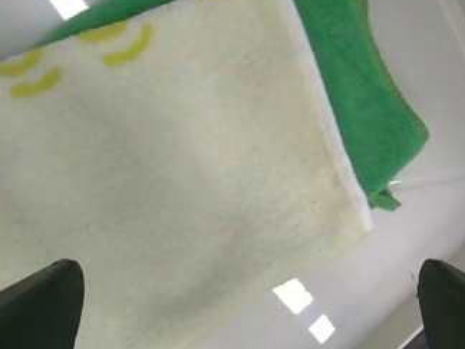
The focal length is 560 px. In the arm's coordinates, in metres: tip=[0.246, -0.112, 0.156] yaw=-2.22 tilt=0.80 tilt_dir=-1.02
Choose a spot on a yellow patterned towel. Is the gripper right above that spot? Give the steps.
Yellow patterned towel: at (160, 150)
Spot straight below the gripper: (173, 213)
Gap right in the picture ≈ -0.005 m
Gap up in the picture ≈ 0.026 m
Picture right, in the arm's axes = (cos(yaw), sin(yaw)) = (cos(-2.22), sin(-2.22)) = (-0.605, -0.797)
Picture up, in the arm's axes = (-sin(yaw), cos(yaw)) = (0.797, -0.605)
Move = gap right × picture right + gap up × picture up = -0.005 × (-0.605, -0.797) + 0.026 × (0.797, -0.605) = (0.024, -0.012) m
Target = tip + move = (0.246, -0.112) + (0.024, -0.012) = (0.270, -0.124) m
Distance to move = √(0.024² + (-0.012)²) = 0.027 m
Lined up (within 0.02 m)? 0.027 ≥ 0.02, so no
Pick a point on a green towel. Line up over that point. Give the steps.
Green towel: at (383, 135)
Spot straight below the gripper: (173, 213)
Gap right in the picture ≈ 0.109 m
Gap up in the picture ≈ 0.032 m
Picture right, in the arm's axes = (cos(yaw), sin(yaw)) = (cos(-2.22), sin(-2.22)) = (-0.605, -0.797)
Picture up, in the arm's axes = (-sin(yaw), cos(yaw)) = (0.797, -0.605)
Move = gap right × picture right + gap up × picture up = 0.109 × (-0.605, -0.797) + 0.032 × (0.797, -0.605) = (-0.040, -0.106) m
Target = tip + move = (0.246, -0.112) + (-0.040, -0.106) = (0.206, -0.218) m
Distance to move = √((-0.040)² + (-0.106)²) = 0.113 m
Already lined up (within 0.02 m)? 0.113 ≥ 0.02, so no
